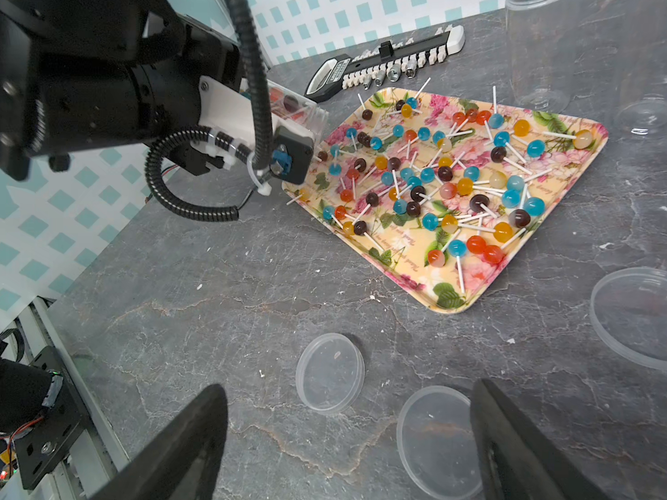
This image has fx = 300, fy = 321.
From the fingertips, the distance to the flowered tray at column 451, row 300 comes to 163 mm.
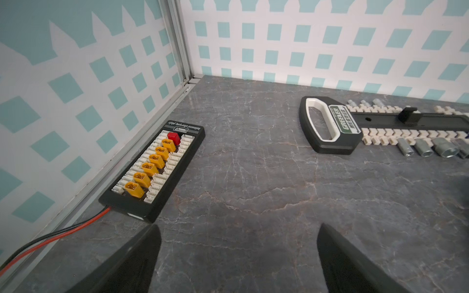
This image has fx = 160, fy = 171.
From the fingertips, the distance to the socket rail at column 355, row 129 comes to 254 mm.
